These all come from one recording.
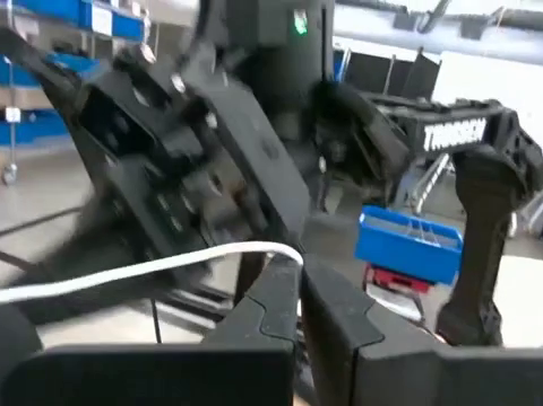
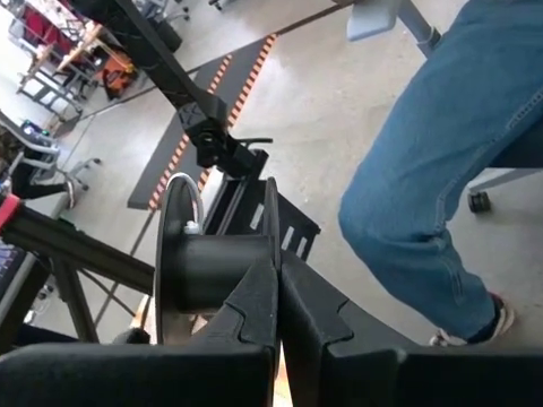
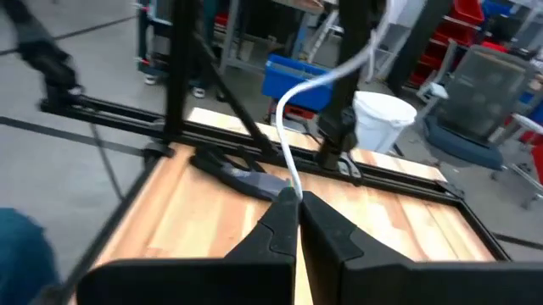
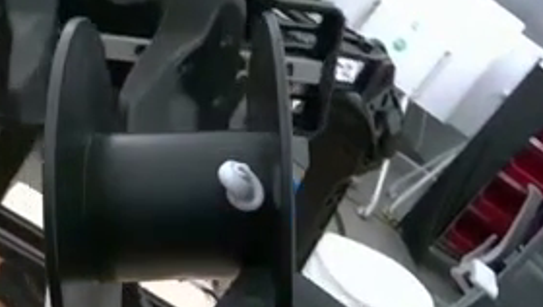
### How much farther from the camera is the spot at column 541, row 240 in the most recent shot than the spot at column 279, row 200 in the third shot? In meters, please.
2.36 m

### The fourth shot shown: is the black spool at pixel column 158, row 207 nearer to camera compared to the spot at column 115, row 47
yes

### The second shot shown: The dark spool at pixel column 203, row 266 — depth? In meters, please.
0.12 m

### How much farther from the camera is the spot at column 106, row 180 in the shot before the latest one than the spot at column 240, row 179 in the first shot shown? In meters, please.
1.32 m

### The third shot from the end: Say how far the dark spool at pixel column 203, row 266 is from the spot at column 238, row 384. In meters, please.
0.09 m

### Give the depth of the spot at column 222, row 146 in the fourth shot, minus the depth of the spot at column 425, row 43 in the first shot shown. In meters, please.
-4.61 m

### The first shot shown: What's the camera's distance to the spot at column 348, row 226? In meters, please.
2.94 m

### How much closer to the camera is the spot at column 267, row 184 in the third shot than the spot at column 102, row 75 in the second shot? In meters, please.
3.60 m

